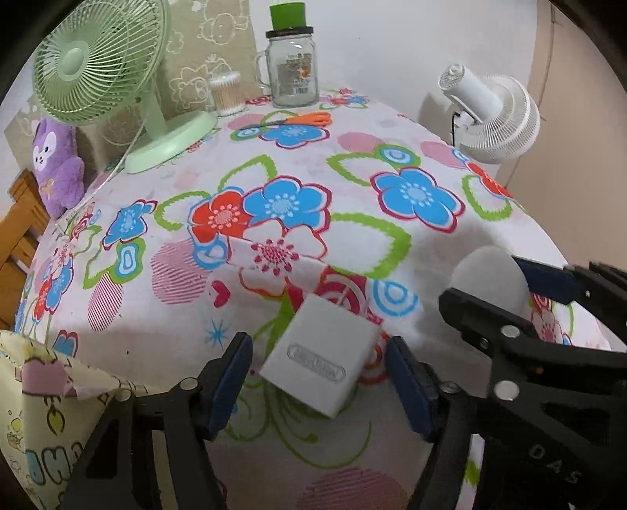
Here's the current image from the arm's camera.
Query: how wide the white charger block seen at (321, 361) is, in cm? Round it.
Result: I'd say 4cm.
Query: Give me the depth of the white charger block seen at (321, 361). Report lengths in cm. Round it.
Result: It's 10cm away.
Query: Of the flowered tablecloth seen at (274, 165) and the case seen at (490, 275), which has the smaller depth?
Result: I'd say the case.
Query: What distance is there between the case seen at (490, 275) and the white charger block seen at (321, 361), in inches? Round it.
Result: I'd say 4in.
